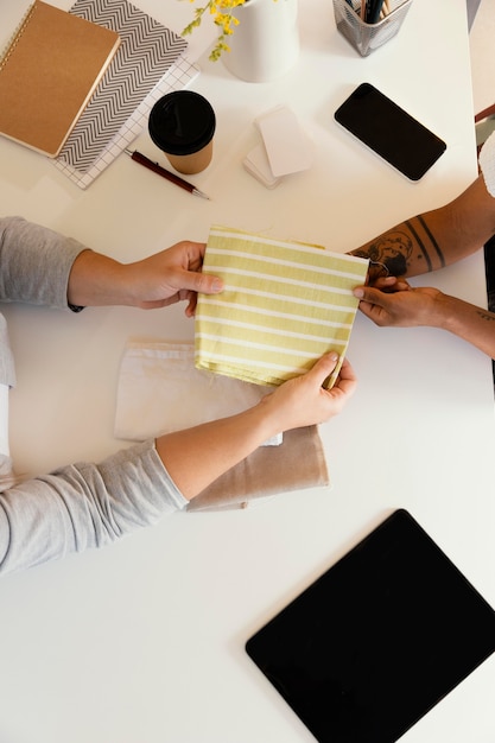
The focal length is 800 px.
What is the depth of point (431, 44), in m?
1.116
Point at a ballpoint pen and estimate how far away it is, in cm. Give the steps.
Pixel: (164, 173)
Edge pixels: (125, 150), (208, 198)
Size in pixels = √((208 − 125)² + (198 − 150)²) = 96 px
True size ≈ 13.3 cm
Distance from the camera = focal length × true size / size in pixels = 800 × 13.3 / 96 = 110.8 cm
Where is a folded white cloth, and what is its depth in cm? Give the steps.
Pixel: (175, 392)
Edge pixels: (118, 387), (260, 399)
Size in pixels = √((260 − 118)² + (399 − 387)²) = 143 px
True size ≈ 18.9 cm
Distance from the camera = focal length × true size / size in pixels = 800 × 18.9 / 143 = 105.7 cm
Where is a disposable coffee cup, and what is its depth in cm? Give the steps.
Pixel: (184, 129)
Edge pixels: (173, 93), (196, 172)
Size in pixels = √((196 − 173)² + (172 − 93)²) = 82 px
True size ≈ 10.4 cm
Distance from the camera = focal length × true size / size in pixels = 800 × 10.4 / 82 = 101.5 cm
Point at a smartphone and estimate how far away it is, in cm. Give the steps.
Pixel: (389, 131)
Edge pixels: (347, 99), (432, 164)
Size in pixels = √((432 − 347)² + (164 − 99)²) = 107 px
True size ≈ 14.8 cm
Distance from the camera = focal length × true size / size in pixels = 800 × 14.8 / 107 = 110.7 cm
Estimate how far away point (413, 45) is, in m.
1.116
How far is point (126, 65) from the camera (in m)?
1.122
